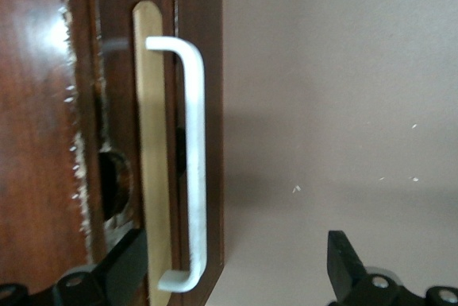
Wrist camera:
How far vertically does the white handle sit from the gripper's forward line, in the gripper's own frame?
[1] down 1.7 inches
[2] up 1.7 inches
[1] down 1.7 inches
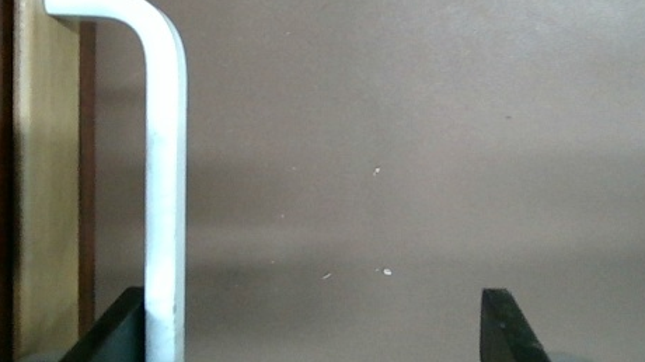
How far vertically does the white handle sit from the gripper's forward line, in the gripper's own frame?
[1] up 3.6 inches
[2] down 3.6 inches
[1] up 3.6 inches
